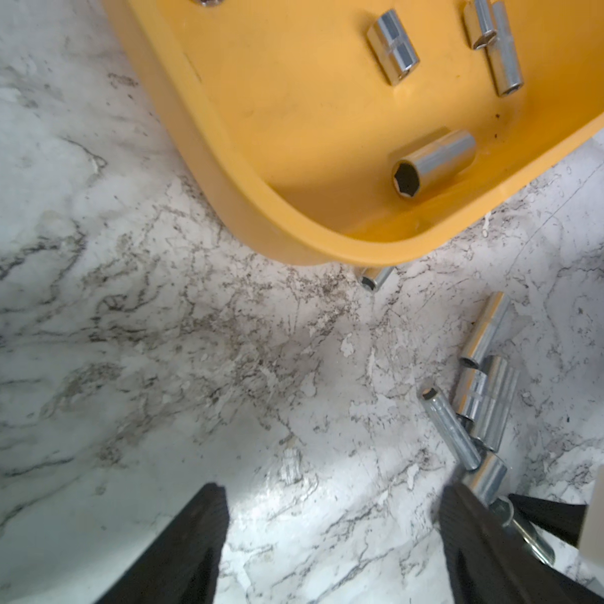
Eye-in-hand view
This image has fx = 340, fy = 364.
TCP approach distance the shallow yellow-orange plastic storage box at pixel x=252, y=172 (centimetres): 2
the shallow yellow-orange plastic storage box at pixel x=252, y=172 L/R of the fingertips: left
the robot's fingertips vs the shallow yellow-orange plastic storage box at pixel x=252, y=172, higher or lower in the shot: lower
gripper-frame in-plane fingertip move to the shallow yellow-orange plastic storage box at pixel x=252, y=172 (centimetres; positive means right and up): -2, 8
